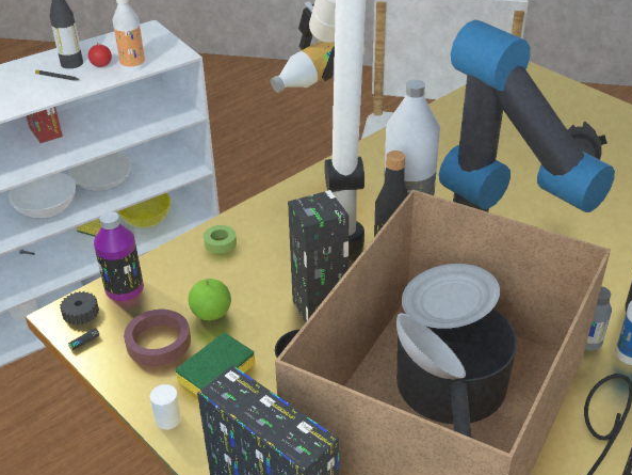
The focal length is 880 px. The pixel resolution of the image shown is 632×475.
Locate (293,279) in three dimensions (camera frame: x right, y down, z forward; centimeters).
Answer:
(-3.6, 6.7, 141.9)

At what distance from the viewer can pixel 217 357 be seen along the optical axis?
133.0 cm

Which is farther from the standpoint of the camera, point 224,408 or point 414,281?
point 414,281

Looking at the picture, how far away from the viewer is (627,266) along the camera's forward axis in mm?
1517

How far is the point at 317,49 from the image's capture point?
170.2cm

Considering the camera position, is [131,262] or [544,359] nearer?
[544,359]

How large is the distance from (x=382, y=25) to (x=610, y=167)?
4.202 feet

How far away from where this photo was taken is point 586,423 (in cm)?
124.7

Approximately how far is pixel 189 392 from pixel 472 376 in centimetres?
42.7

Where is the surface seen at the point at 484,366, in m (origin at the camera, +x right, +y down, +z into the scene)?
(0.256, 0.196, 1.332)

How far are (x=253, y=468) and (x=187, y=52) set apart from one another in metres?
1.608

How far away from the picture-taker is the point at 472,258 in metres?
1.342

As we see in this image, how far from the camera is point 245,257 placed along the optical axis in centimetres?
155.3

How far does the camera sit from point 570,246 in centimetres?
123.8

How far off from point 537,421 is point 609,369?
1.076 ft

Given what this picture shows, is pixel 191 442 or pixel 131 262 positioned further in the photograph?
pixel 131 262

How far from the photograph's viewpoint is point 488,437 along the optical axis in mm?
1233
